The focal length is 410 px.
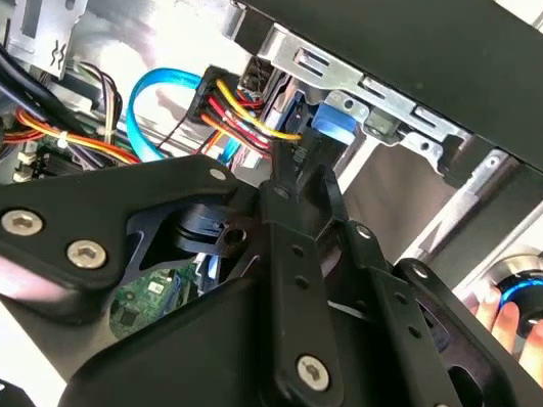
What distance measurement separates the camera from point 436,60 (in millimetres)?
128

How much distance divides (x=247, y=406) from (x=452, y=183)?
4.93 inches

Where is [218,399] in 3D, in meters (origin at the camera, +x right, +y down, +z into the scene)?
(-0.008, 0.030, 0.063)

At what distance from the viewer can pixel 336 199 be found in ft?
0.457

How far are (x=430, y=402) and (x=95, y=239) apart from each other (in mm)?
66

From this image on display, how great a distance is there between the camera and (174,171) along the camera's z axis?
103mm

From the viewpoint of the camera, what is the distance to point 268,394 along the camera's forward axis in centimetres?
6.3

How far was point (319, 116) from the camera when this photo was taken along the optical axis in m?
0.153

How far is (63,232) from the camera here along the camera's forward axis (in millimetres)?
72

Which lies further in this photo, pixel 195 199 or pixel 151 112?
pixel 151 112

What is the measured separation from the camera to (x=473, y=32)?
0.124 meters

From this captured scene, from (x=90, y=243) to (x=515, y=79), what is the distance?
13.5cm

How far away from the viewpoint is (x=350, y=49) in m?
0.128

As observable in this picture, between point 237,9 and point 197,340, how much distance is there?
0.332ft

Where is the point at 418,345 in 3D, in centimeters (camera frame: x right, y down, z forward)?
(3.0, 2.9, 8.3)

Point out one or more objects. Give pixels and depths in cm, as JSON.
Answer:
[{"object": "round metal knob", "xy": [524, 290], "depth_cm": 36.6}]

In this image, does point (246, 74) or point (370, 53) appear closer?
point (370, 53)
